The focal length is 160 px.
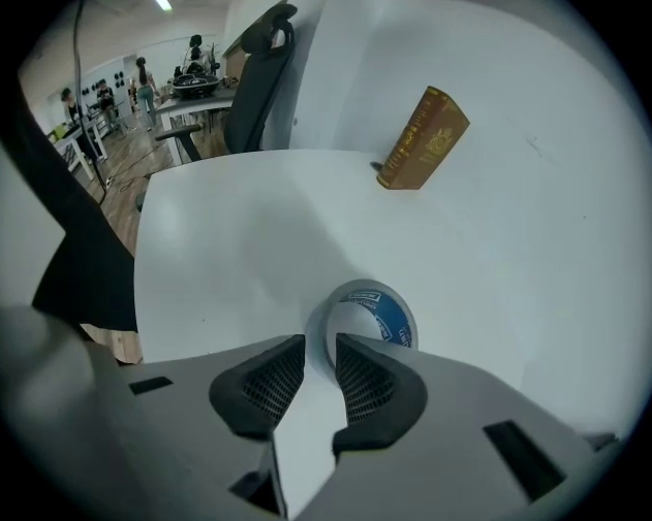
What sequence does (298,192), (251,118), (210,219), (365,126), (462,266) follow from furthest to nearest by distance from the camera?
(365,126) → (251,118) → (462,266) → (298,192) → (210,219)

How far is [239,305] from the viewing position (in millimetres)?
133

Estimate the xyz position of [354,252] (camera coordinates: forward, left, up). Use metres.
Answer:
(0.205, -0.039, 0.011)

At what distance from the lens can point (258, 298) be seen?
0.143 meters

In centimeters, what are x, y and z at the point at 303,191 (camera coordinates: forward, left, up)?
(23.6, 3.6, 11.1)

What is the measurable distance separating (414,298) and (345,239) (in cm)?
12.6

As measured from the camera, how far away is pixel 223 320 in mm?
122

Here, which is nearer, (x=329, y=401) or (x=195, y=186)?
(x=329, y=401)

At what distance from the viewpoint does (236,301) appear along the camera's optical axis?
0.438 ft

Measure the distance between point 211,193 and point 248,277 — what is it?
0.149m

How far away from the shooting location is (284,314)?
145mm

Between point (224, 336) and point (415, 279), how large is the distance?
245mm

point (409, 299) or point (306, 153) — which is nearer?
point (409, 299)

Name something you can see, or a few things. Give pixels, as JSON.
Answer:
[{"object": "tape", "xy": [373, 312]}]

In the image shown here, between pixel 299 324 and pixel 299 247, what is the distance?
0.089m

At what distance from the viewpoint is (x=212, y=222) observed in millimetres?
165

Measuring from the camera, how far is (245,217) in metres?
0.182

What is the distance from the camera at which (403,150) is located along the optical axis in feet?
0.810
